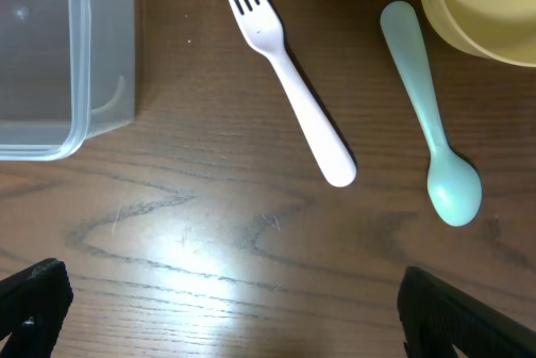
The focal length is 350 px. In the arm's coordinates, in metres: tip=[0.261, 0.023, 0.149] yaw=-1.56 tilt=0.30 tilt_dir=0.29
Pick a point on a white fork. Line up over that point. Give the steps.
White fork: pixel (256, 17)
Spot straight below the gripper: (248, 181)
Error right in the picture ~ 0.004 m
Error up in the picture ~ 0.114 m
Picture right, in the arm's axes = (cos(yaw), sin(yaw)) = (cos(-1.56), sin(-1.56)) = (0.011, -1.000)
Picture up, in the arm's axes = (-sin(yaw), cos(yaw)) = (1.000, 0.011)
Move = error right * picture right + error up * picture up = 0.004 * (0.011, -1.000) + 0.114 * (1.000, 0.011) = (0.114, -0.003) m
Target = tip + move = (0.261, 0.023) + (0.114, -0.003) = (0.375, 0.020) m
Distance to move = sqrt(0.114**2 + (-0.003)**2) = 0.114 m
Lined up before the move (within 0.02 m)? 0.114 >= 0.02, so no
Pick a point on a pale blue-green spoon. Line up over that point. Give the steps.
Pale blue-green spoon: pixel (455, 188)
Spot straight below the gripper: (248, 181)
Error right in the picture ~ 0.142 m
Error up in the picture ~ 0.000 m
Picture right, in the arm's axes = (cos(yaw), sin(yaw)) = (cos(-1.56), sin(-1.56)) = (0.011, -1.000)
Picture up, in the arm's axes = (-sin(yaw), cos(yaw)) = (1.000, 0.011)
Move = error right * picture right + error up * picture up = 0.142 * (0.011, -1.000) + 0.000 * (1.000, 0.011) = (0.002, -0.142) m
Target = tip + move = (0.261, 0.023) + (0.002, -0.142) = (0.263, -0.119) m
Distance to move = sqrt(0.002**2 + (-0.142)**2) = 0.142 m
Lined up before the move (within 0.02 m)? 0.142 >= 0.02, so no
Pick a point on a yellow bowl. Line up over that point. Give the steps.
Yellow bowl: pixel (500, 15)
Spot straight below the gripper: (248, 181)
Error right in the picture ~ 0.160 m
Error up in the picture ~ 0.113 m
Picture right, in the arm's axes = (cos(yaw), sin(yaw)) = (cos(-1.56), sin(-1.56)) = (0.011, -1.000)
Picture up, in the arm's axes = (-sin(yaw), cos(yaw)) = (1.000, 0.011)
Move = error right * picture right + error up * picture up = 0.160 * (0.011, -1.000) + 0.113 * (1.000, 0.011) = (0.115, -0.159) m
Target = tip + move = (0.261, 0.023) + (0.115, -0.159) = (0.376, -0.136) m
Distance to move = sqrt(0.115**2 + (-0.159)**2) = 0.196 m
Lined up before the move (within 0.02 m)? 0.196 >= 0.02, so no
